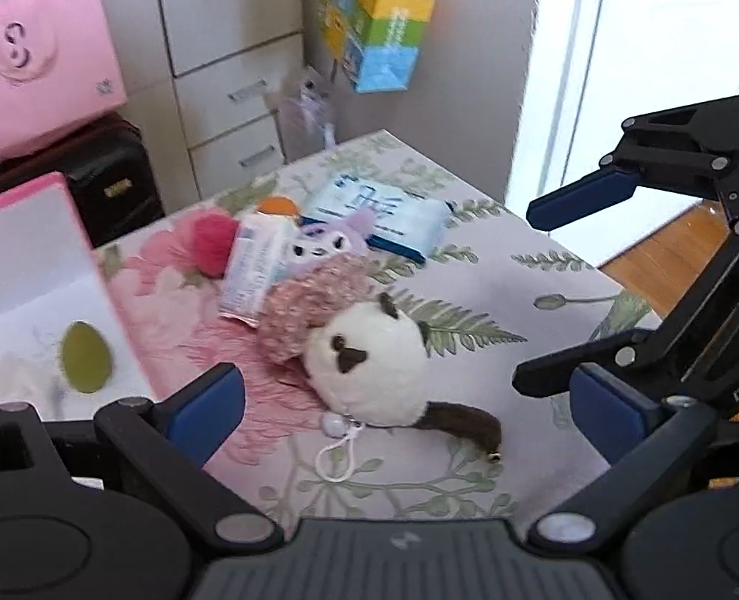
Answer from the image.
Q: Tell which is farther away: the blue tissue pack located at column 374, row 216 or the surface at column 13, row 97. Answer in a sentence.
A: From the camera's viewpoint, the farther of the blue tissue pack located at column 374, row 216 and the surface at column 13, row 97 is the surface at column 13, row 97.
Q: How far does the camera sit from the floral table located at column 470, row 260? Answer in a sentence.
A: The depth of the floral table located at column 470, row 260 is 0.464 m.
Q: depth from camera for the colourful bag located at column 374, row 25
Answer in a sentence.
A: As far as I can tell, the colourful bag located at column 374, row 25 is 0.794 m from the camera.
Q: Which of the pink bag located at column 29, row 61 and the red pompom located at column 213, row 238 is the camera farther from? Answer in a sentence.
A: Comparing the pink bag located at column 29, row 61 with the red pompom located at column 213, row 238, the object at greater depth is the pink bag.
Q: Of the small white carton located at column 249, row 267 and the surface at column 446, row 246, which sits deeper in the scene? Answer in a sentence.
A: Of the small white carton located at column 249, row 267 and the surface at column 446, row 246, the one with the larger depth is the surface at column 446, row 246.
Q: At what distance from the camera does the surface at column 651, row 364 appear? Answer in a sentence.
A: The range from the camera to the surface at column 651, row 364 is 0.153 m.
